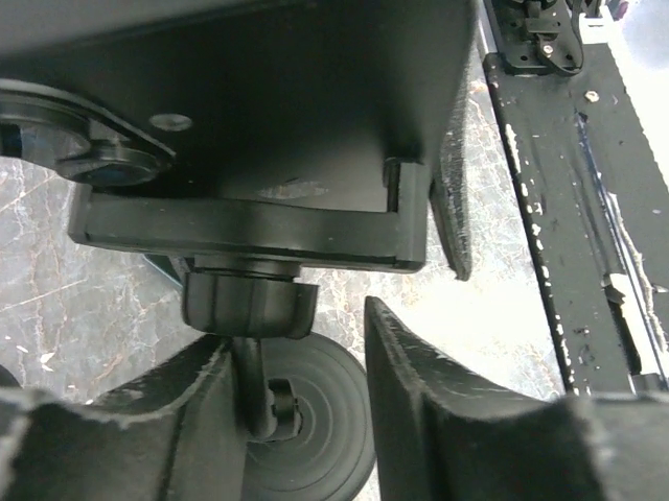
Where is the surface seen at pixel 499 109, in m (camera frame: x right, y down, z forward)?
(0.137, -0.118, 0.380)

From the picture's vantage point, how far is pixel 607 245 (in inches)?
13.10

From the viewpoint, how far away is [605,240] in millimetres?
335

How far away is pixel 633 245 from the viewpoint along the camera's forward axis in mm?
332

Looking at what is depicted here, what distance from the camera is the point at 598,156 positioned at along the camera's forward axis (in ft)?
1.187

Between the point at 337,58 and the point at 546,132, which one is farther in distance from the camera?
the point at 546,132

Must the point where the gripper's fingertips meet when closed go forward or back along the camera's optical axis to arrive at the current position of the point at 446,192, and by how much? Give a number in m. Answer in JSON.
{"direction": "back", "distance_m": 0.028}

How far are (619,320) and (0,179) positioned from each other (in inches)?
17.96

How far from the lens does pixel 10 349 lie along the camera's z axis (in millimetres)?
281

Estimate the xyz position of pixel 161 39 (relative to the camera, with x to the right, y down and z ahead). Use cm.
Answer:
(-1.9, -2.3, 4.8)

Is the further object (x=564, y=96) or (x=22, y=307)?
(x=564, y=96)

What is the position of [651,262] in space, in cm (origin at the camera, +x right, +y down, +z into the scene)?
(22.7, 0.9, 32.8)

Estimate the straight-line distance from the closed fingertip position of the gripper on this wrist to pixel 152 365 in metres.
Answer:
0.182

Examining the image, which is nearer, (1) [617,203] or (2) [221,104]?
(2) [221,104]

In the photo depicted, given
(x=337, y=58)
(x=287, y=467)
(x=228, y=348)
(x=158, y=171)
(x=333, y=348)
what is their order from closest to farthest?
(x=337, y=58), (x=158, y=171), (x=228, y=348), (x=287, y=467), (x=333, y=348)

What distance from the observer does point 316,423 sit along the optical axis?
27.2 centimetres

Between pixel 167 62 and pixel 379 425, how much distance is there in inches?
3.47

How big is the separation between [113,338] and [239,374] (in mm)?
225

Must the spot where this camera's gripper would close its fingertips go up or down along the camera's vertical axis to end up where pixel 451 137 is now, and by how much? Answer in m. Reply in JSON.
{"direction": "up", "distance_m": 0.048}

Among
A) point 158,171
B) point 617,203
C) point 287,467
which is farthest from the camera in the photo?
point 617,203

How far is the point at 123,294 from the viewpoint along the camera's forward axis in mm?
300

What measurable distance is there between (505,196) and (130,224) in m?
0.311

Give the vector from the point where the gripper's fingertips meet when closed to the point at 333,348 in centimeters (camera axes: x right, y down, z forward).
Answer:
(0.6, 4.3, 13.7)

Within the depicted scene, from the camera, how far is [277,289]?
0.094 metres

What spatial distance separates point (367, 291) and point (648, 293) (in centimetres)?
19.6

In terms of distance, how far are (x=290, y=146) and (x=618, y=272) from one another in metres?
0.325

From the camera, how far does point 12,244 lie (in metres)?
0.309
